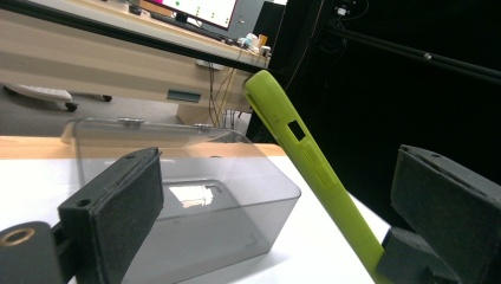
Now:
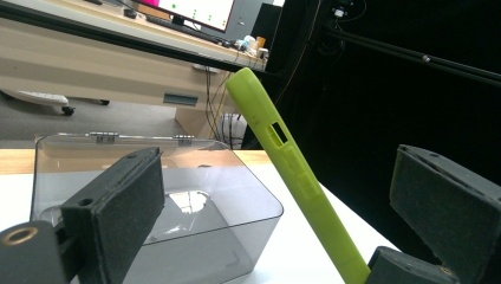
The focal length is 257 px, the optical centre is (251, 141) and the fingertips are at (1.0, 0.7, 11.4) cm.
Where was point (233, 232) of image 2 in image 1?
[249, 216]
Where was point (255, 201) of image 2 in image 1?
[272, 187]
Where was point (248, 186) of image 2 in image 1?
[264, 173]
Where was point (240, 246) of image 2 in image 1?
[257, 229]
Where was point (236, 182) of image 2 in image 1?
[252, 171]
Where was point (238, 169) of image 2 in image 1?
[252, 159]
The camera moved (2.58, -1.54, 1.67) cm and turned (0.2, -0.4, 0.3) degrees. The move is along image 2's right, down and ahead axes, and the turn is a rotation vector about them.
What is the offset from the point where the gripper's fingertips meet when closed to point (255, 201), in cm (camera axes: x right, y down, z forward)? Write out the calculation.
In image 1: (272, 187)
Lens distortion: small
Without the rotation = (272, 187) rotated by (-0.2, 0.4, -0.3) degrees = (274, 188)
Shift in x = 274 - 255 = 19 px
Pixels from centre = 274 - 251 = 23 px
Depth = (focal length * move right - pixels from centre * move ahead) / shift = (257 * 2.58 - 23 * 1.67) / 19 = (663.06 - 38.41) / 19 = 624.65 / 19 = 32.9 cm
Right of the camera = (x - centre x) * depth / focal length = (255 - 251) * 32.9 / 257 = 0.5 cm
Down from the camera = (y - centre y) * depth / focal length = (201 - 141) * 32.9 / 257 = 7.7 cm
Offset = (right, down, depth) - fingertips = (0.5, 7.7, 32.9) - (1.0, 0.7, 11.4) = (-0.5, 7.0, 21.5) cm
Between the fingers? no
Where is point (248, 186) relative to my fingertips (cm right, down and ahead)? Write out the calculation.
In image 1: (264, 173)
Lens distortion: small
Without the rotation = (264, 173) rotated by (-0.2, 0.4, -0.3) degrees = (266, 174)
Shift in x = 266 - 248 = 18 px
Pixels from centre = 266 - 251 = 15 px
Depth = (focal length * move right - pixels from centre * move ahead) / shift = (257 * 2.58 - 15 * 1.67) / 18 = (663.06 - 25.05) / 18 = 638.01 / 18 = 35.4 cm
Right of the camera: about -0.3 cm
Down from the camera: about 6.1 cm
Offset = (right, down, depth) - fingertips = (-0.3, 6.1, 35.4) - (1.0, 0.7, 11.4) = (-1.3, 5.4, 24.0) cm
Between the fingers? no
